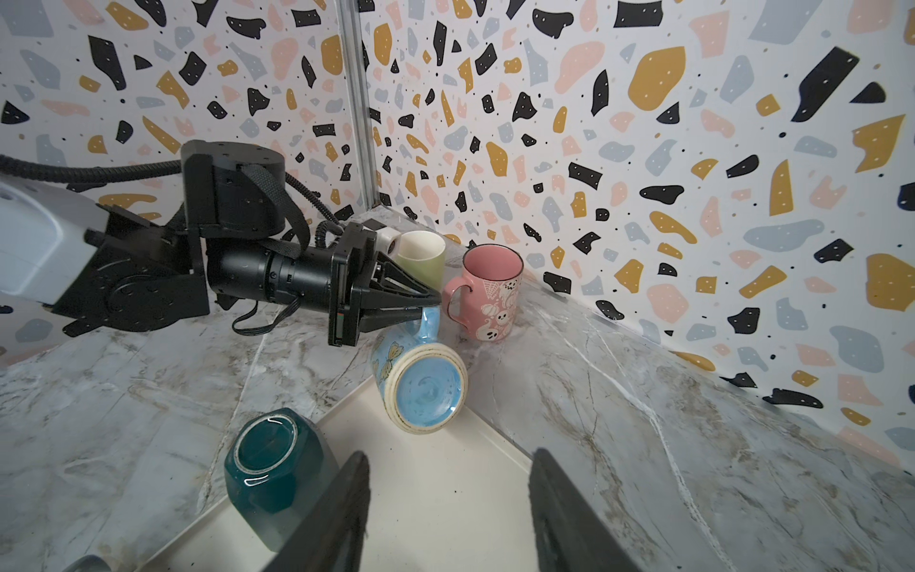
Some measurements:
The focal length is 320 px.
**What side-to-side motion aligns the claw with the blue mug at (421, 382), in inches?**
1.0 in to the left

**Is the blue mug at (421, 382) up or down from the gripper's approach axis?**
down

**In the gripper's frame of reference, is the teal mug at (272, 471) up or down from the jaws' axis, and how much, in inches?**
5.6 in down

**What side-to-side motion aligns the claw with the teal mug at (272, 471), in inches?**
5.3 in to the left

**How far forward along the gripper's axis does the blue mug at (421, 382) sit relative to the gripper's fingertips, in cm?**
16.3 cm

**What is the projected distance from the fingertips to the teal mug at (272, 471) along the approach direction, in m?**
0.099 m

